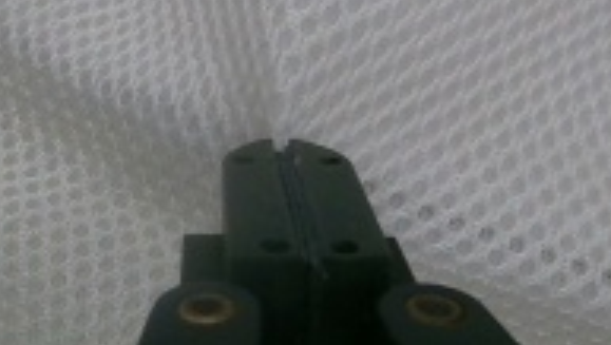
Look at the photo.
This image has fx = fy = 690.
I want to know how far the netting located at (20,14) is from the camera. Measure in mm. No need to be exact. 155mm
